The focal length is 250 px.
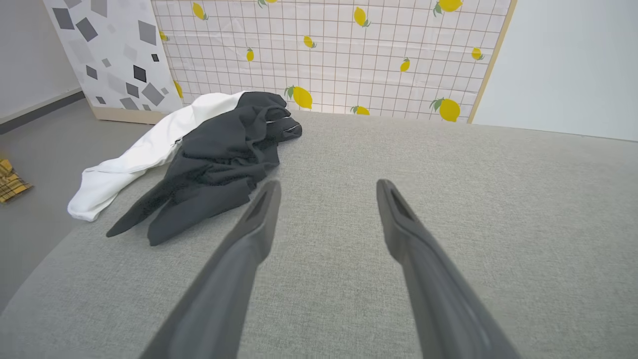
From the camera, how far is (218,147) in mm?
276

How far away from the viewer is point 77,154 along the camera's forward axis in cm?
96.6

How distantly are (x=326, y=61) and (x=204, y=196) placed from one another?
797mm

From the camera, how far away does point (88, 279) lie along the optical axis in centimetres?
21.3

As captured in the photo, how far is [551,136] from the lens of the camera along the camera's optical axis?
439 mm

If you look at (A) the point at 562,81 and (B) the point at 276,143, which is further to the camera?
(A) the point at 562,81

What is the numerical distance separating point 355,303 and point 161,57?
116.3cm

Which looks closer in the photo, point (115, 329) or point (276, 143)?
point (115, 329)

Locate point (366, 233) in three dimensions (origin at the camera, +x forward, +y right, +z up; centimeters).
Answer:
(24.6, 4.7, -6.5)

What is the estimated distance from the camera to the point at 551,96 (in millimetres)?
1003

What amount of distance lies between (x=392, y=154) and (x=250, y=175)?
0.668 feet

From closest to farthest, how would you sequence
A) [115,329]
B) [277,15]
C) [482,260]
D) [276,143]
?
1. [115,329]
2. [482,260]
3. [276,143]
4. [277,15]

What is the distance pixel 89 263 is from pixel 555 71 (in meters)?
1.468

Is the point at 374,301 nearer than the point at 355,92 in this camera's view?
Yes

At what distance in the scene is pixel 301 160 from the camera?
34.0 cm

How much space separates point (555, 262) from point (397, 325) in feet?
0.562

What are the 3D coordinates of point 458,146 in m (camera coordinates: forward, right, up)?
(0.383, 0.220, 0.036)

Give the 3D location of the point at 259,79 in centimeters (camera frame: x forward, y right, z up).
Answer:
(96.9, -23.8, 36.1)

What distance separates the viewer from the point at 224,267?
66 millimetres

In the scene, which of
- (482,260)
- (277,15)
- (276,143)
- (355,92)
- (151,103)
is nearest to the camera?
(482,260)

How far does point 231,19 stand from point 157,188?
836 millimetres

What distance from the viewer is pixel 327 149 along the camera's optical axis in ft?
1.188

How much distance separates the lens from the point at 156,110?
1.114 metres
